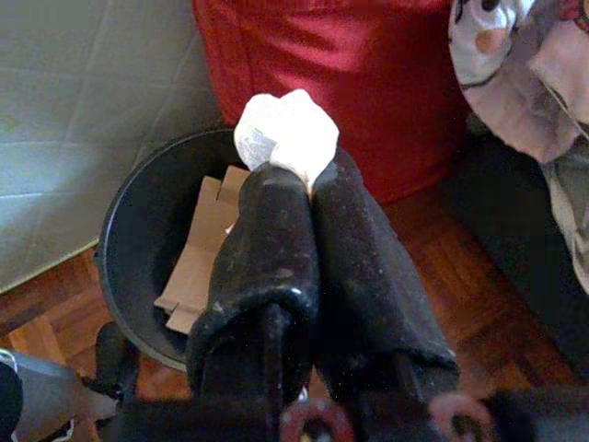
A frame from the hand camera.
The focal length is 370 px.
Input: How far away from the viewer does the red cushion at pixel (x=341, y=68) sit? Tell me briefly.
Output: Around 36.7 centimetres.
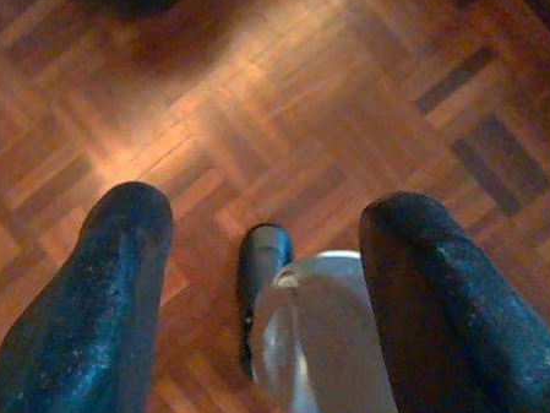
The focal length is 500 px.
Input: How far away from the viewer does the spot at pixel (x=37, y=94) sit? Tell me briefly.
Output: Around 64.6 centimetres.
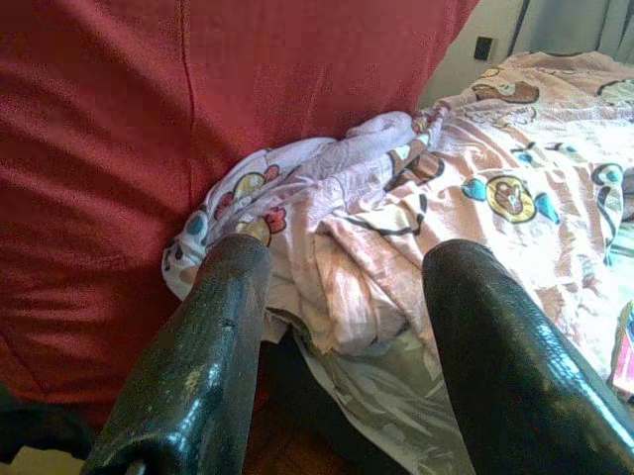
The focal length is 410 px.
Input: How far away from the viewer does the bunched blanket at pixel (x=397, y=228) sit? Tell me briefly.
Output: Around 50.9 centimetres.
